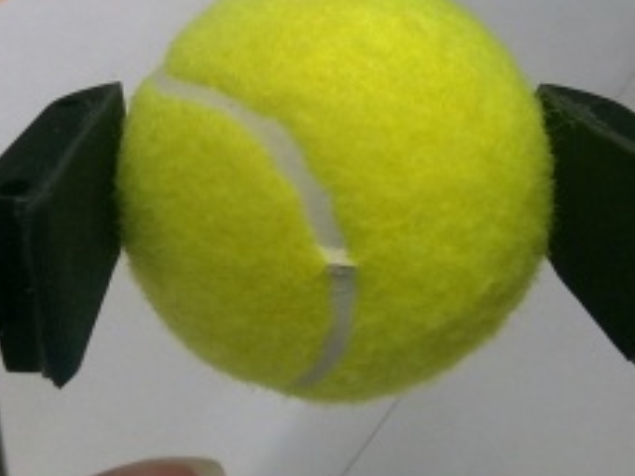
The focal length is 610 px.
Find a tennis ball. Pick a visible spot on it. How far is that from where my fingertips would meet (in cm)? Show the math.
Where the fingertips would meet: pixel (314, 153), depth ≈ 10.8 cm
Tennis ball: pixel (334, 158), depth ≈ 6.2 cm
Forward = object depth - fingertip depth = 6.2 - 10.8 = -4.6 cm
Right of the fingertips ≈ 0.0 cm
Down from the fingertips ≈ 0.2 cm
Straight-line distance = sqrt(forward^2 + right^2 + down^2) = sqrt((-4.6)^2 + 0.0^2 + 0.2^2) = 4.6 cm
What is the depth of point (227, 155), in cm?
6.5
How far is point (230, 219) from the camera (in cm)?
6.5
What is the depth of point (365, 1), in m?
0.071
